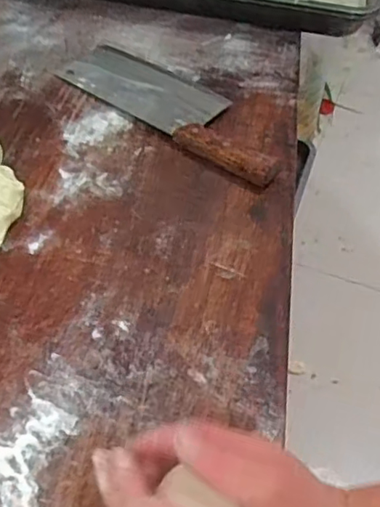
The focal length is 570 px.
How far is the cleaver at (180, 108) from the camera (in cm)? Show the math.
Opposite edges: (76, 59), (279, 171)
Real span ≈ 25.0 cm
Apparent span = sqrt((279 - 76)^2 + (171 - 59)^2) = 232 px
Depth = focal length * real span / apparent span = 570 * 25.0 / 232 = 61.4 cm
